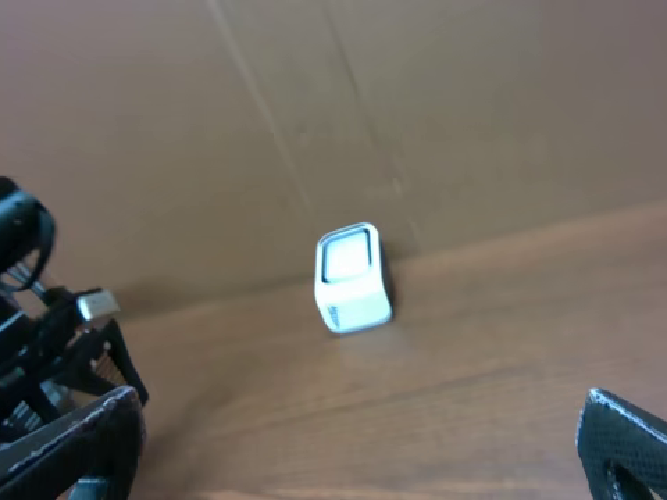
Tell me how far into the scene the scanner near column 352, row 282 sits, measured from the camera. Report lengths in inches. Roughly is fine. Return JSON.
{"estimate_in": 22}
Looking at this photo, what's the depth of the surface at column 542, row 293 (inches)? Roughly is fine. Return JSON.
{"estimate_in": 19}
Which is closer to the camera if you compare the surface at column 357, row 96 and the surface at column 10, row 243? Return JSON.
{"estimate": "surface at column 10, row 243"}
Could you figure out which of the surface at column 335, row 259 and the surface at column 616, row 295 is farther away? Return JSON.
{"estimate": "surface at column 335, row 259"}
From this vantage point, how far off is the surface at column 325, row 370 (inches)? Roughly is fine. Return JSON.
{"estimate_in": 21}
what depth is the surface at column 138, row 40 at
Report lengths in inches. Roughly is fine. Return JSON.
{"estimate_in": 25}
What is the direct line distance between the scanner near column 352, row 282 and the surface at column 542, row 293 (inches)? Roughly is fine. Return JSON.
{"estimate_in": 9}
